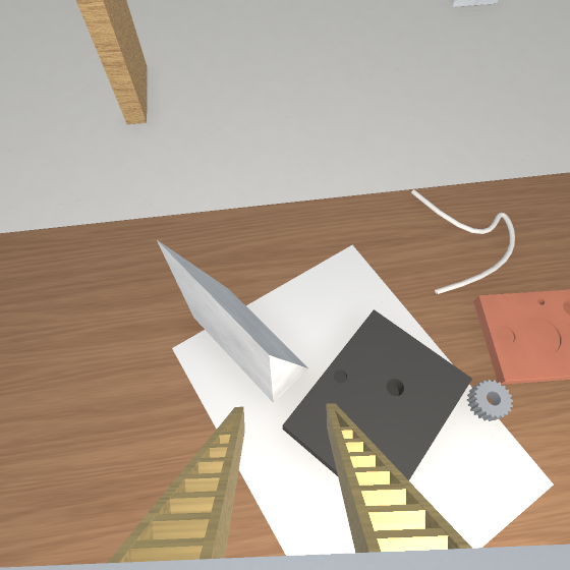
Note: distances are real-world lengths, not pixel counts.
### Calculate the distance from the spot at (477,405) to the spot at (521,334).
Approx. 0.115 metres.

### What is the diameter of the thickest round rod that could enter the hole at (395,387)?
Approx. 0.020 metres.

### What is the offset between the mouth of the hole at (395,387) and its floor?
Approx. 0.025 metres.

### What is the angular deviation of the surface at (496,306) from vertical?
Approx. 90°.

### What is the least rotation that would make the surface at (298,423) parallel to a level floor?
Approx. 0°.

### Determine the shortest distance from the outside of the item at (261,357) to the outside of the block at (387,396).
Approx. 0.020 metres.

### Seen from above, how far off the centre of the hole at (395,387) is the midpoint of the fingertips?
Approx. 0.155 metres.

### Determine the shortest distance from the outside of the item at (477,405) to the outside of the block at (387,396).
Approx. 0.010 metres.

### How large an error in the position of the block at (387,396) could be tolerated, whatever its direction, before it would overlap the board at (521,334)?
Approx. 0.045 metres.

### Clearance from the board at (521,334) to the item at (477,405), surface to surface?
Approx. 0.008 metres.

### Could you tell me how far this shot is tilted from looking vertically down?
Approx. 27°.

